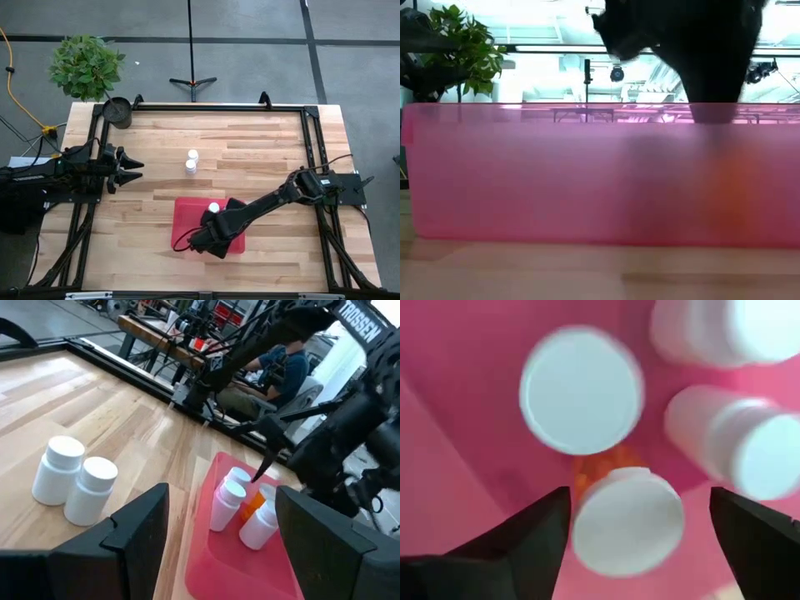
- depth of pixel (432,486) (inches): 6
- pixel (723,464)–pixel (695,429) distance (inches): 1
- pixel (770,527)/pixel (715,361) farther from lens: pixel (715,361)
